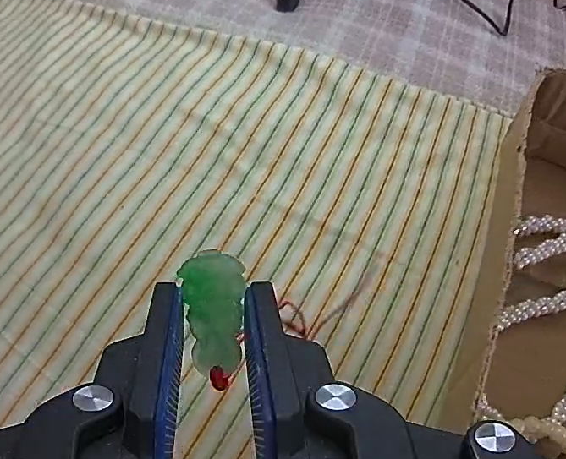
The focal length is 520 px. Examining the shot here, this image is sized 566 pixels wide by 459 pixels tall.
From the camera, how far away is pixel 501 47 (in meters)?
0.328

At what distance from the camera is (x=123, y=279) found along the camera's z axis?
0.746ft

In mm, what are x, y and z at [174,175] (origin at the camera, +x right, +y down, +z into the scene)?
(-54, -27, 257)

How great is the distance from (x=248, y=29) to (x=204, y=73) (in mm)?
50

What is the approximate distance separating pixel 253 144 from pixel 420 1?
18.3 cm

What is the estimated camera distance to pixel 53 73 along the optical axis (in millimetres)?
287

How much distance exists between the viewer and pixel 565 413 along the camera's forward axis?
0.649ft

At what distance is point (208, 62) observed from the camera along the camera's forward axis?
0.298 metres

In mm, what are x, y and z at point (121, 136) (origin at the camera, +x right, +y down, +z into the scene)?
(-86, -49, 267)

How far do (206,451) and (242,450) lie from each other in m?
0.014

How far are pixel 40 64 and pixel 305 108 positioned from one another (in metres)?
0.169

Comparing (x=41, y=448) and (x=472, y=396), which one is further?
(x=472, y=396)

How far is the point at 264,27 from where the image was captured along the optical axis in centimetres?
31.8

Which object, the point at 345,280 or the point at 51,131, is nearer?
the point at 345,280

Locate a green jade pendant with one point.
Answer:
[213,308]

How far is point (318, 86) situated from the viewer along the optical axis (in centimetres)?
28.9

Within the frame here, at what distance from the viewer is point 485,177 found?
0.267 meters

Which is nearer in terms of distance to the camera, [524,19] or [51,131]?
[51,131]
